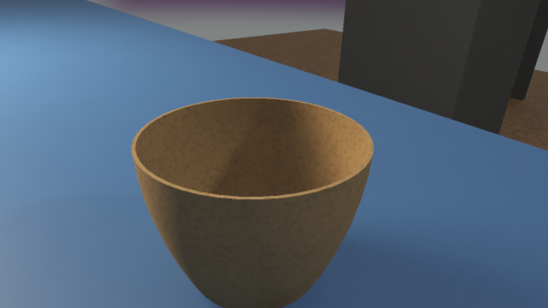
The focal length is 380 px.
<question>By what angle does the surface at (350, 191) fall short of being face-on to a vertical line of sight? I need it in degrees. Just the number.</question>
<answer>87</answer>
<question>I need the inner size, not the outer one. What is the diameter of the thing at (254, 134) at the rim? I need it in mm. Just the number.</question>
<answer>89</answer>
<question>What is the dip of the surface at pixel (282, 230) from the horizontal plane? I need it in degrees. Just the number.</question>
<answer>83</answer>
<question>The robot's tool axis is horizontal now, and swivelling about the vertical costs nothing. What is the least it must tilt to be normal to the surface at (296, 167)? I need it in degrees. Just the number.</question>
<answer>14</answer>
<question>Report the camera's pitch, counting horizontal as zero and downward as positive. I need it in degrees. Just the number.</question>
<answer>27</answer>
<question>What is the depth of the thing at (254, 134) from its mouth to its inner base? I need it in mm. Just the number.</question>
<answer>60</answer>
